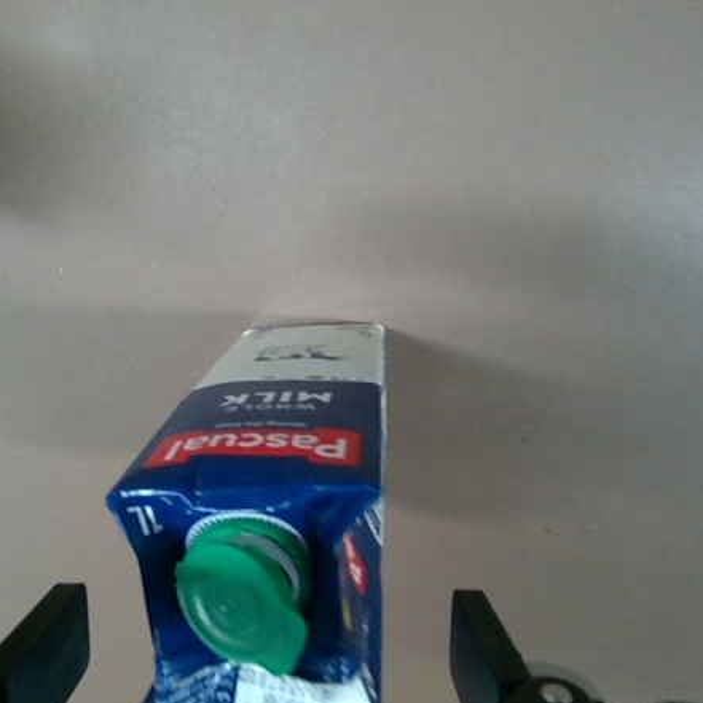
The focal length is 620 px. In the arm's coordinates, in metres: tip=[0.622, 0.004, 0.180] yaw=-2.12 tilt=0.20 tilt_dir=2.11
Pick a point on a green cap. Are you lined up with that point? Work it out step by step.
Green cap: at (243, 573)
Where the gripper would land: (270, 623)
Error right in the picture ≈ -0.002 m
Error up in the picture ≈ 0.029 m
Picture right, in the arm's axes = (cos(yaw), sin(yaw)) = (cos(-2.12), sin(-2.12)) = (-0.522, -0.853)
Picture up, in the arm's axes = (-sin(yaw), cos(yaw)) = (0.853, -0.522)
Move = error right × picture right + error up × picture up = -0.002 × (-0.522, -0.853) + 0.029 × (0.853, -0.522) = (0.026, -0.013) m
Target = tip + move = (0.622, 0.004) + (0.026, -0.013) = (0.648, -0.009) m
Distance to move = √(0.026² + (-0.013)²) = 0.029 m
Lined up (within 0.02 m)? 0.029 ≥ 0.02, so no
